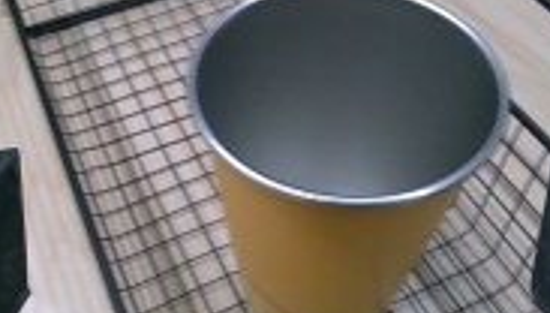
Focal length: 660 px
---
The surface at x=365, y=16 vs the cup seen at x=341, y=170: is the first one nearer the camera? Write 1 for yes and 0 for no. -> 1
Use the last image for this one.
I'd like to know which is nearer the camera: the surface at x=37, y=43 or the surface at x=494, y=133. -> Pretty sure it's the surface at x=494, y=133.
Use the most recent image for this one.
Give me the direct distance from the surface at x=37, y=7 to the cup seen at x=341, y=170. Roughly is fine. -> Around 0.22 m, point to point.
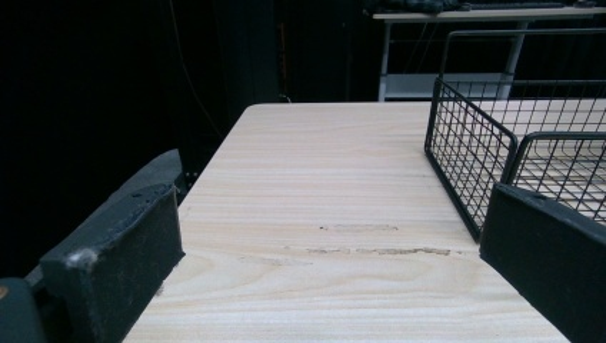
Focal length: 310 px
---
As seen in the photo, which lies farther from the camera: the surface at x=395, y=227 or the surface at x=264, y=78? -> Probably the surface at x=264, y=78.
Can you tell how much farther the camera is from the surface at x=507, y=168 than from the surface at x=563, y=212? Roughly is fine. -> 0.12 m more distance.
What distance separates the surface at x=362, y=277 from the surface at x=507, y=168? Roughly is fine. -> That's roughly 0.11 m.
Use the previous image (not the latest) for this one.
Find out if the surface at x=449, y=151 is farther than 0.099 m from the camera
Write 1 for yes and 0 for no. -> 1
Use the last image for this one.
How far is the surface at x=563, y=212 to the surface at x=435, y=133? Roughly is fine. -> Best guess: 0.33 m.
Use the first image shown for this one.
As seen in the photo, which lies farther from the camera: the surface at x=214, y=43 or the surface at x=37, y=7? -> Probably the surface at x=37, y=7.
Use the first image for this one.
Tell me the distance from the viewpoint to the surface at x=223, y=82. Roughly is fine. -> It's about 0.20 m away.
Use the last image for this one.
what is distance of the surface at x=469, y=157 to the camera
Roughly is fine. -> Approximately 0.32 m.
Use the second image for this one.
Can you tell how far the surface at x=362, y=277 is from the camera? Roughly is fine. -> Roughly 0.19 m.
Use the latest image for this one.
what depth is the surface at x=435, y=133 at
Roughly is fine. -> The camera is 0.37 m from the surface at x=435, y=133.
